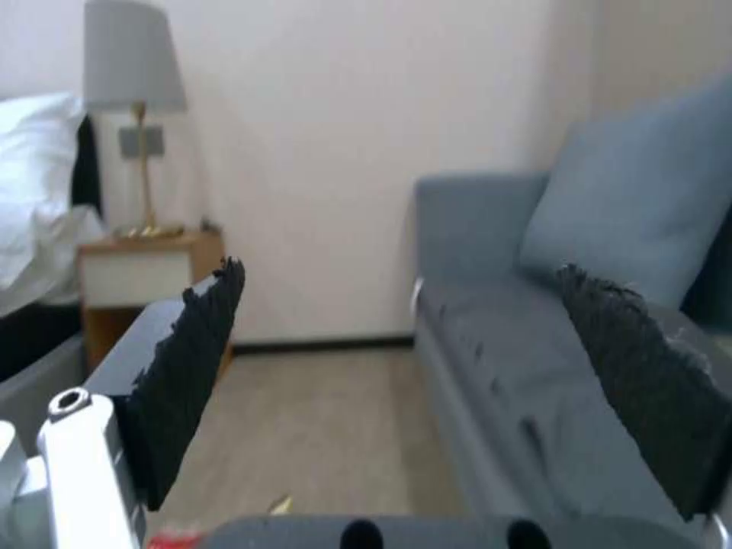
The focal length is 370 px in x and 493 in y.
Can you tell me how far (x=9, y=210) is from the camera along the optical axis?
975mm

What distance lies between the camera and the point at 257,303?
1.626m

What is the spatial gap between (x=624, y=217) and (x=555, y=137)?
0.730 m

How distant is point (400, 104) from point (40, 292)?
51.52 inches

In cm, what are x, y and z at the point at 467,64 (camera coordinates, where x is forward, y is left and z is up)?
(150.6, -40.6, 64.1)

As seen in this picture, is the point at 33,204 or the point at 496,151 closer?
the point at 33,204

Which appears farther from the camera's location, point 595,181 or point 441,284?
point 441,284

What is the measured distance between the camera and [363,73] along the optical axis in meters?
1.506

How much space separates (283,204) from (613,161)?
3.856ft

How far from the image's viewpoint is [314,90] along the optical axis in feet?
4.963

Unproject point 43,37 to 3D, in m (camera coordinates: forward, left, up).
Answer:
(1.436, 1.257, 0.689)

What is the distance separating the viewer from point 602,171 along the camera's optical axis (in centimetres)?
104.1

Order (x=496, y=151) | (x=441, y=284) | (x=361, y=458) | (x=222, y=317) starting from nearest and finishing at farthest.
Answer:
(x=222, y=317) < (x=361, y=458) < (x=441, y=284) < (x=496, y=151)

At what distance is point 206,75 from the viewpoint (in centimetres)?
149.3

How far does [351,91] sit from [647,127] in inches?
39.64

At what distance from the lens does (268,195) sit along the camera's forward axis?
1.570 m

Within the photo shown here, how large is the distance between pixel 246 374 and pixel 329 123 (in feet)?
2.762

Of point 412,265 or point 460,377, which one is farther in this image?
point 412,265

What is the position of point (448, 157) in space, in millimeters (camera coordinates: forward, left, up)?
(1562, -340, 370)

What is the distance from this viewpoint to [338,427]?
3.837 feet

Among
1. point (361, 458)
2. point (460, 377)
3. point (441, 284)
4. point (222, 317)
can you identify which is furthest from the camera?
point (441, 284)

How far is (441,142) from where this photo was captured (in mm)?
1553

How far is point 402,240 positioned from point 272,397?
716 millimetres
